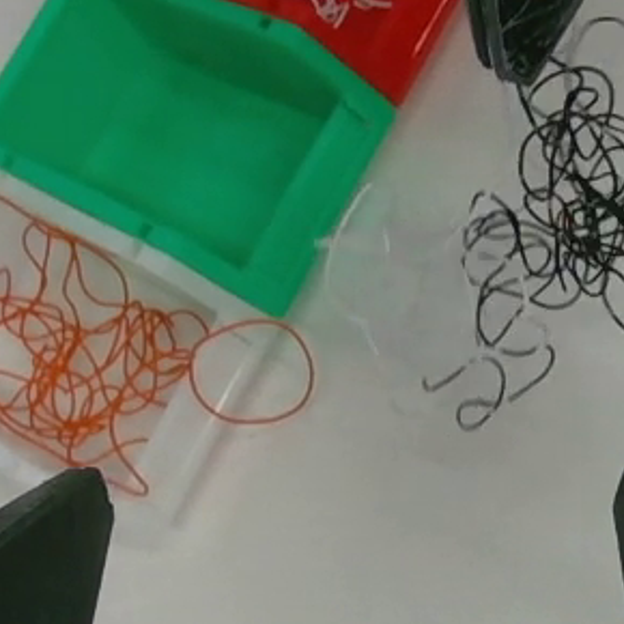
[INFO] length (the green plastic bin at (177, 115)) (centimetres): 18.3
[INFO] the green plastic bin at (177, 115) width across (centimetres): 11.9
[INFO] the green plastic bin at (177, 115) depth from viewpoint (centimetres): 52.4
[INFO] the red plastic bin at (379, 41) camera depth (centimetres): 44.9
